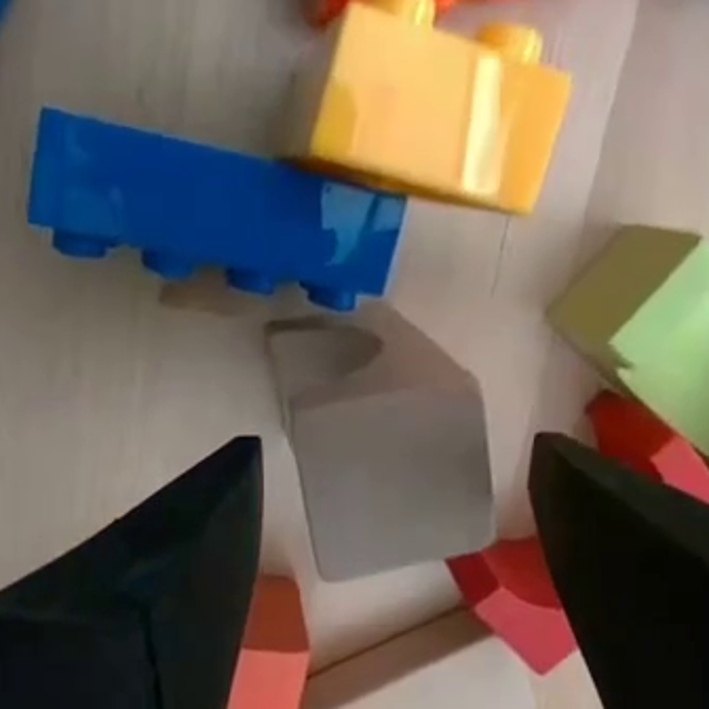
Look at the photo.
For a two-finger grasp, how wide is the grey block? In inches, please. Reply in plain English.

The true width of the grey block is 1.2 inches.

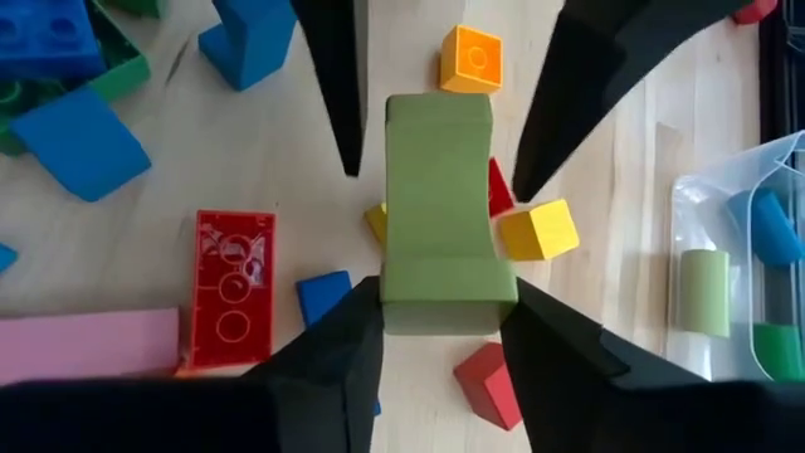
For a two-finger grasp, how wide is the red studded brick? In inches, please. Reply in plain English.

The true width of the red studded brick is 1.2 inches.

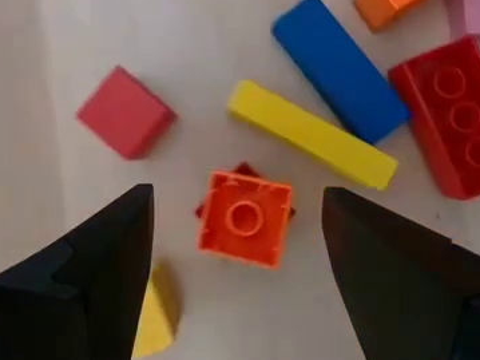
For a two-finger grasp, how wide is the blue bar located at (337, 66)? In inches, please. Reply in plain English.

The true width of the blue bar located at (337, 66) is 1.0 inches.

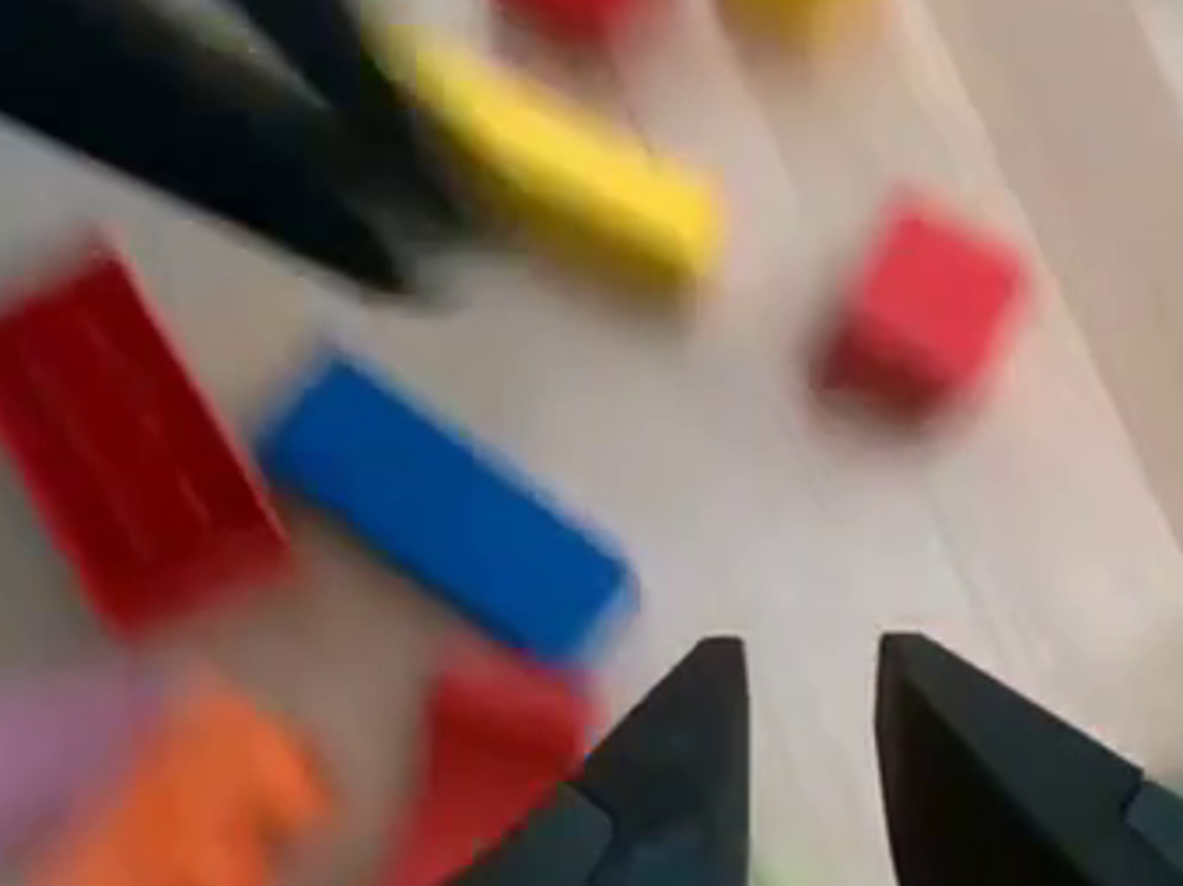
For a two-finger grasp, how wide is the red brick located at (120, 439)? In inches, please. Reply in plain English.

The true width of the red brick located at (120, 439) is 1.2 inches.

